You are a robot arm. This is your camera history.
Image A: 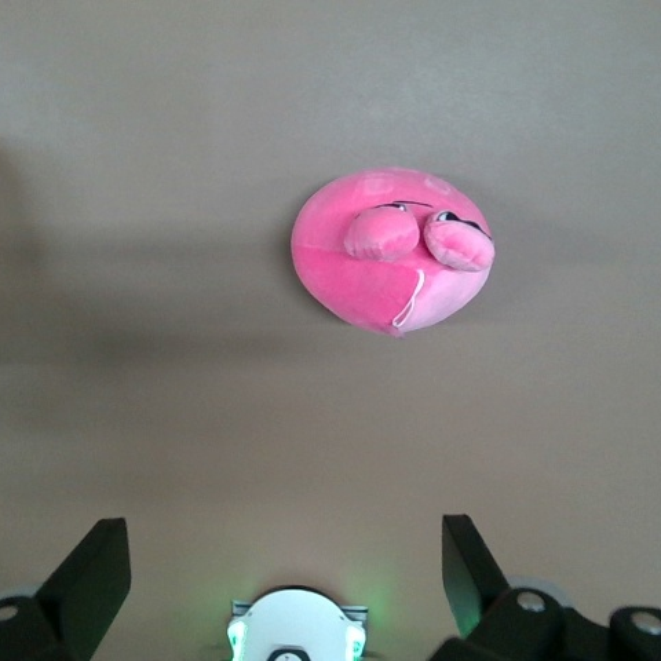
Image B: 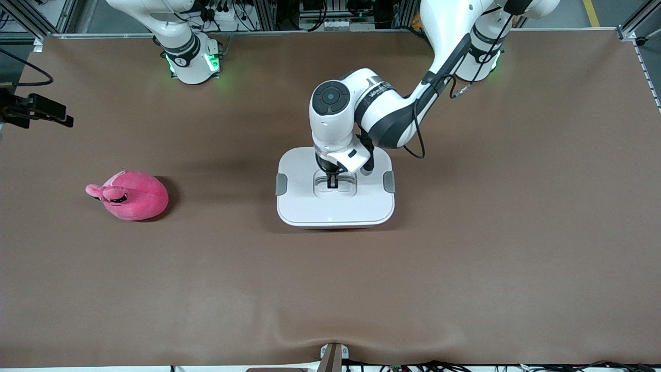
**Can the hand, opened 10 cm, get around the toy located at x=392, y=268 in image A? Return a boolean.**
False

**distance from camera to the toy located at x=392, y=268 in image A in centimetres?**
43.7 cm.

